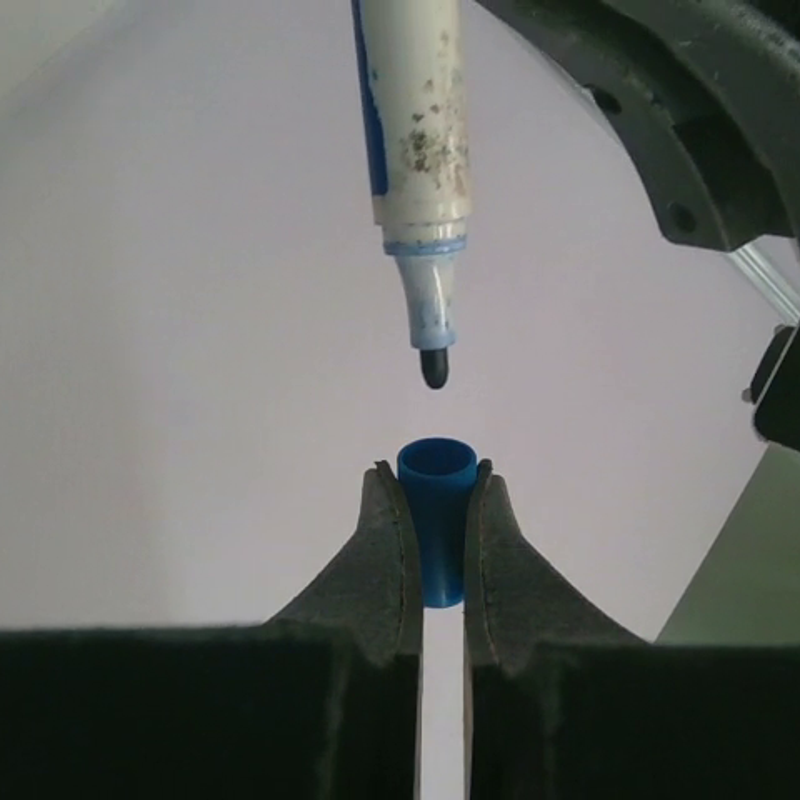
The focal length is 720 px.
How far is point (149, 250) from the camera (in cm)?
74.8
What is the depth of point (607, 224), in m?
0.95
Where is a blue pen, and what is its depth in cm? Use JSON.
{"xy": [430, 120], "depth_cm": 10.0}
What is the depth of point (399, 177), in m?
0.10
